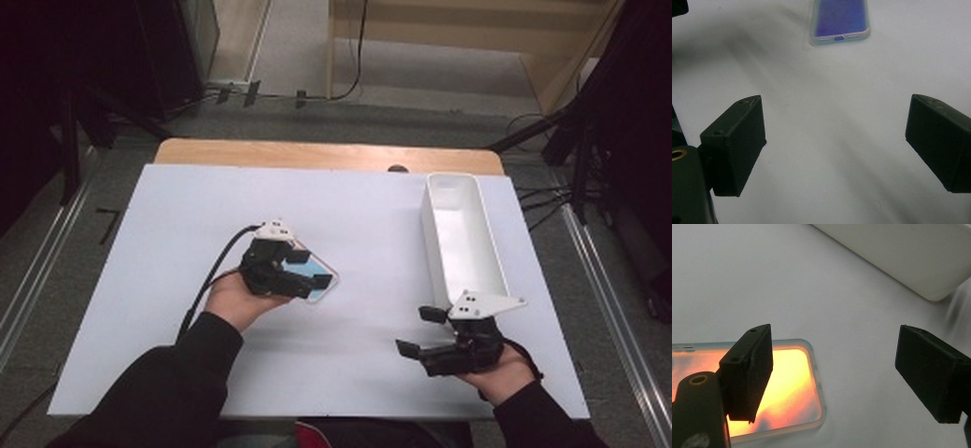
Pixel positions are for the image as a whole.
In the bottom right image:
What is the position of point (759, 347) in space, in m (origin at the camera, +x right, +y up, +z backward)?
(-0.026, -0.005, -0.082)

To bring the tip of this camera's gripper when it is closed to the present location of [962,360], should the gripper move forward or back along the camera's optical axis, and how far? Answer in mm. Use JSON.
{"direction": "back", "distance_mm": 40}

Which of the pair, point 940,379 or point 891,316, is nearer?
point 940,379

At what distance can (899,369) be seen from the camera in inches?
4.33

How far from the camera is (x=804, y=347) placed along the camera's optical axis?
18.8 centimetres

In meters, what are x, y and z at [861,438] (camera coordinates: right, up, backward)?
(0.031, -0.080, -0.159)

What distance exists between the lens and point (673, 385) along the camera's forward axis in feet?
0.46

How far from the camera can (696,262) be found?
0.21 metres

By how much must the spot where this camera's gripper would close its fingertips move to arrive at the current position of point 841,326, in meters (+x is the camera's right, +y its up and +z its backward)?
(0.015, 0.012, -0.102)

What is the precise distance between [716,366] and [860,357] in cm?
12.8

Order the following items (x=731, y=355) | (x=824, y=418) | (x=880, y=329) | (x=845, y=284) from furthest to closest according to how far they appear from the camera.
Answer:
(x=845, y=284) > (x=880, y=329) > (x=824, y=418) > (x=731, y=355)

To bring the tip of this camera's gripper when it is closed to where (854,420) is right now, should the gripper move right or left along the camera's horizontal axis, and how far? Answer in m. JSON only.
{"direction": "right", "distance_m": 0.021}

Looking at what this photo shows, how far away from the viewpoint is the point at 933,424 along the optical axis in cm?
18.3

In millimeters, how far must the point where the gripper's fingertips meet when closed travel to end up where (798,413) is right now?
76

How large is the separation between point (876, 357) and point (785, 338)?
0.09 metres

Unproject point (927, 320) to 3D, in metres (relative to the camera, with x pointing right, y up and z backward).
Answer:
(0.132, 0.019, -0.257)

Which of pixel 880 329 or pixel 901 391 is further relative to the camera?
pixel 880 329

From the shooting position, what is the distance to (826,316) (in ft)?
0.71

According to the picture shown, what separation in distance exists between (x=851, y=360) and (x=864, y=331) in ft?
0.14

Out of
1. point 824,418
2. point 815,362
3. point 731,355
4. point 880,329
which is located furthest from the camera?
point 880,329

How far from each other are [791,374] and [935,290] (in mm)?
209

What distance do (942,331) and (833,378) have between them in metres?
0.16

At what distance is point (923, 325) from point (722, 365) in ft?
0.79

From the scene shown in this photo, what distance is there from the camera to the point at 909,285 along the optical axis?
27.3 cm

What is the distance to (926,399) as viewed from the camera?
0.09 metres

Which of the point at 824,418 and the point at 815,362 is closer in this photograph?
the point at 824,418

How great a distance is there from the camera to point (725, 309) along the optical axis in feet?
0.61
